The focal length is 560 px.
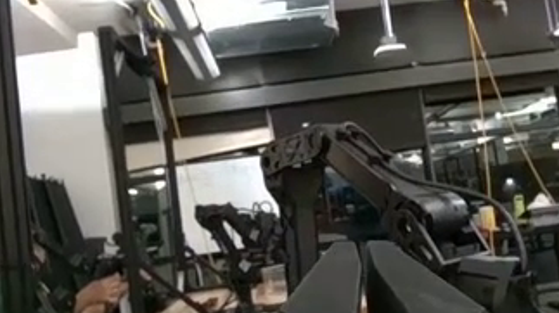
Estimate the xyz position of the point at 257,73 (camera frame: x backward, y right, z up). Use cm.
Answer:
(-515.3, -19.3, 74.7)

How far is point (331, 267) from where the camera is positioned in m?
0.09

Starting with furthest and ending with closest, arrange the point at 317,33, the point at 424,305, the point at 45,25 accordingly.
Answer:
the point at 317,33
the point at 45,25
the point at 424,305

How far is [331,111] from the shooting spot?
5096 mm

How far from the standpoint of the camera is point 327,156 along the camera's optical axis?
2.196 feet

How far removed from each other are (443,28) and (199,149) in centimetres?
249.9

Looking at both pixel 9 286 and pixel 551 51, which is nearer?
pixel 9 286

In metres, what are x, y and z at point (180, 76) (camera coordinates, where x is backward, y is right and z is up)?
(-5.205, -0.882, 0.717)

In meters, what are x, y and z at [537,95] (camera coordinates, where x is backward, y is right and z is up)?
(-5.050, 2.380, 0.559)

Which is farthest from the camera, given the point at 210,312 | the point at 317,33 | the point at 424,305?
the point at 317,33

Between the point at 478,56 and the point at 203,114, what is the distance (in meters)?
2.57

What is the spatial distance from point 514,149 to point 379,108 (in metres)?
1.29

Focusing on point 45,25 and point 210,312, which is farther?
point 45,25

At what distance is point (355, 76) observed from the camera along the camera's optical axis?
512.8 centimetres

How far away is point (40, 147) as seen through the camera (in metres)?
4.36

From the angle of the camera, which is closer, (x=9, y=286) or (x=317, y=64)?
(x=9, y=286)

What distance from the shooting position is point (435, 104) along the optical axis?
507.3 cm

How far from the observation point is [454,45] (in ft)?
16.84

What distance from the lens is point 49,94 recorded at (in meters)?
4.41

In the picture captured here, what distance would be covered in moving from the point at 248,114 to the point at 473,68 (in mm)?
2104

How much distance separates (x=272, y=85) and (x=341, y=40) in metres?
0.76

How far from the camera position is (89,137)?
4.37 meters

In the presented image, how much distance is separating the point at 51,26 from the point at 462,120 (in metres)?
3.47
